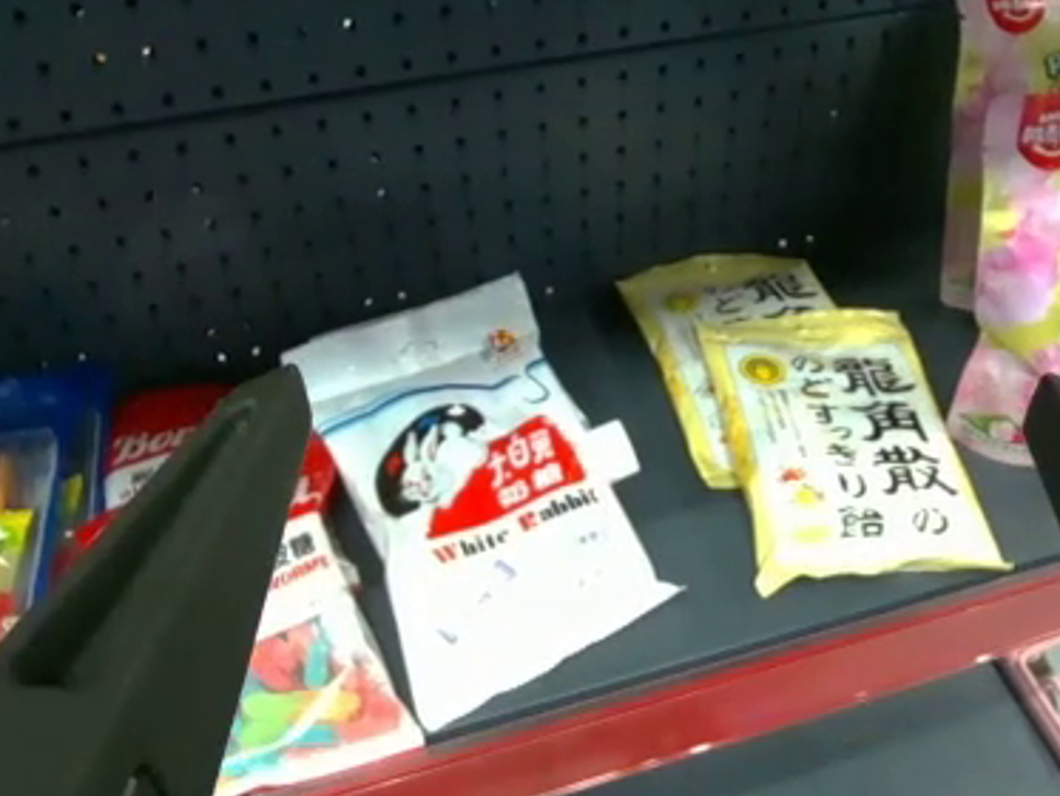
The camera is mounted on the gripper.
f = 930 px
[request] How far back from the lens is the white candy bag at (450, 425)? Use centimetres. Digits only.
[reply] 48.5
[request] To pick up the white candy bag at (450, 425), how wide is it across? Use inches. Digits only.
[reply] 4.8
